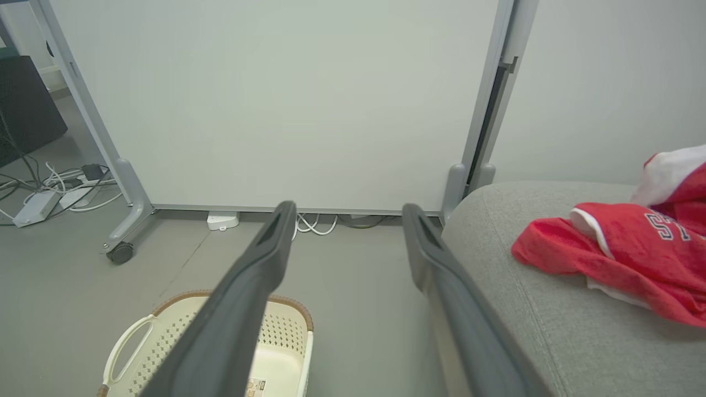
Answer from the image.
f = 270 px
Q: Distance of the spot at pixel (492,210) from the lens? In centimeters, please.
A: approximately 39.1 cm
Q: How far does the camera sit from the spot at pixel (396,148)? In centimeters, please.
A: approximately 68.7 cm
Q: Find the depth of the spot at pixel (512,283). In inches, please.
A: approximately 11.5 in
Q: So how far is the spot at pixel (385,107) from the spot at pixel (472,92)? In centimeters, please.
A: approximately 19.8 cm
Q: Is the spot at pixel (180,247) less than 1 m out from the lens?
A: yes
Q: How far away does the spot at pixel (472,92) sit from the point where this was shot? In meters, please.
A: approximately 0.598 m
